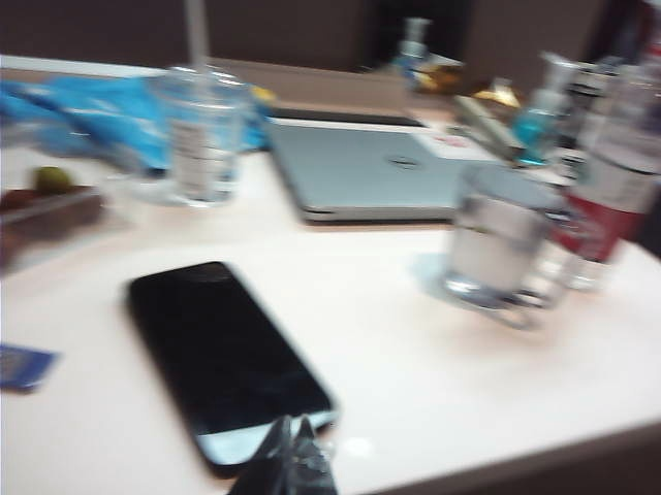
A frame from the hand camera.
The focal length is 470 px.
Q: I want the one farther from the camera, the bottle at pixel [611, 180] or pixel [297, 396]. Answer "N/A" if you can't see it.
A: The bottle at pixel [611, 180].
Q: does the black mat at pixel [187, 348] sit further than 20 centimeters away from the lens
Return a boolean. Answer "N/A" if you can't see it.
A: N/A
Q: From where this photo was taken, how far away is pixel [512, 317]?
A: Roughly 40 centimeters.
